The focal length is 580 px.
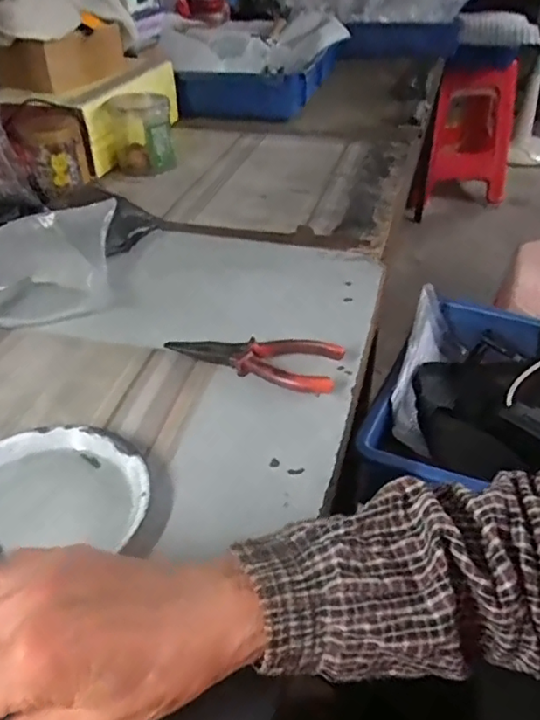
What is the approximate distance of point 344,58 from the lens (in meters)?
1.220

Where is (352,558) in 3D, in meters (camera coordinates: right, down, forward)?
(0.038, 0.091, 0.263)

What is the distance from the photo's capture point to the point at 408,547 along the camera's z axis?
280 millimetres

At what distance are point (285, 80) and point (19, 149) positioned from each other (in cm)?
49.3

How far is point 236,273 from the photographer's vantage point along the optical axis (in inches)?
24.55

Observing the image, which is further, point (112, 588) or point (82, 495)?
point (82, 495)

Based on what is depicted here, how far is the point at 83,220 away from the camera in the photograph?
0.620 meters

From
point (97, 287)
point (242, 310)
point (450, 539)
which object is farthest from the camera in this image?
point (242, 310)

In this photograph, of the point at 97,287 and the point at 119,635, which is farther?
the point at 97,287

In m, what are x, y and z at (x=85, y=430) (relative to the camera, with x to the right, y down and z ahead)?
(-0.131, 0.050, 0.408)

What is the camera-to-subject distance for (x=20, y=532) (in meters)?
0.353

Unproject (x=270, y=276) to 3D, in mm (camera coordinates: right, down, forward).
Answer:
(0, -89, 613)

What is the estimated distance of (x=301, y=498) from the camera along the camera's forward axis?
369 mm

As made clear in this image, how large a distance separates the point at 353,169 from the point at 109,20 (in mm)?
441

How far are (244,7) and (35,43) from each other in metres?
1.230

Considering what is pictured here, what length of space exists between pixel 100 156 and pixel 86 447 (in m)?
0.561

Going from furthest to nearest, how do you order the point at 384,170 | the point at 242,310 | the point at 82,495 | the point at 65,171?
the point at 384,170 > the point at 65,171 > the point at 242,310 > the point at 82,495

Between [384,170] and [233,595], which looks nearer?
[233,595]

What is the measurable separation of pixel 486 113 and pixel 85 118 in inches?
84.32

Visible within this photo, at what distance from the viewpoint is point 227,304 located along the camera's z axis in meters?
0.624

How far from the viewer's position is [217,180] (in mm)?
822

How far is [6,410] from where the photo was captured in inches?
17.66

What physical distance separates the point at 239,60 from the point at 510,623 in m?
1.200
